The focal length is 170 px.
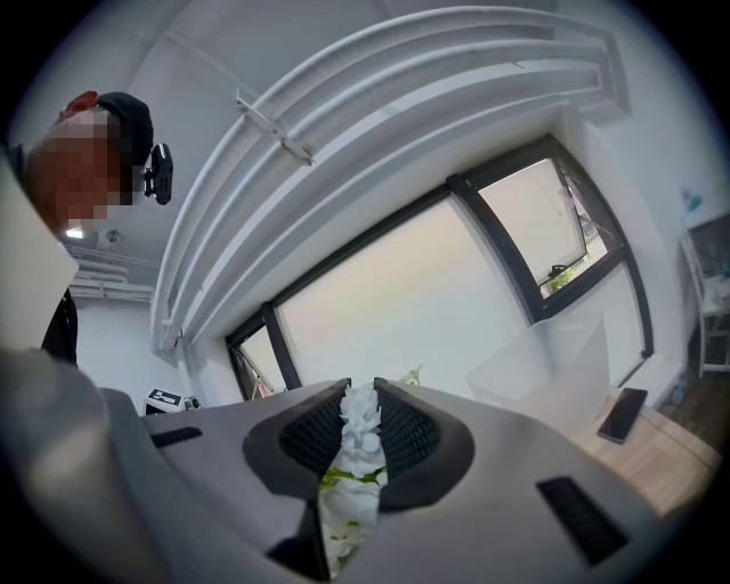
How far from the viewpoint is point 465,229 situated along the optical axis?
2.746 ft

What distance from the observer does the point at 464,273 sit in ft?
2.743

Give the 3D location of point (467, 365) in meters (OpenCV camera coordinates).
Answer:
(0.554, 0.394, 0.805)

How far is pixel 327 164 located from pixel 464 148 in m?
0.670

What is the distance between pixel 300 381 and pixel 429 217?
4.817 feet

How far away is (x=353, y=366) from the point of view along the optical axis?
3.497 ft

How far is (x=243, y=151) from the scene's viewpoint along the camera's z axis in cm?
46.2

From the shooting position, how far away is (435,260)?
899mm

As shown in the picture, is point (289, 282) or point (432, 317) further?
point (289, 282)

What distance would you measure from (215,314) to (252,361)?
2.011ft

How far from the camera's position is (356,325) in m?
1.068

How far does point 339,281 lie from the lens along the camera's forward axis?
3.693 feet

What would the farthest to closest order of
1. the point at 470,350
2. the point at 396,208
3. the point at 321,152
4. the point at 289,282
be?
the point at 289,282, the point at 396,208, the point at 470,350, the point at 321,152

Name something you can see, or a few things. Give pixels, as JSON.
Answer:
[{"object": "white blooms", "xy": [361, 426]}]

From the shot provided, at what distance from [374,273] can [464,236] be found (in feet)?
1.832

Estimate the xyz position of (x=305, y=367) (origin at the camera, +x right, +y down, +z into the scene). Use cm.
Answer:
(-45.6, 57.9, 122.1)

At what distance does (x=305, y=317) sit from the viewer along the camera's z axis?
1232 millimetres

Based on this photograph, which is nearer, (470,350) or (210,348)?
(470,350)
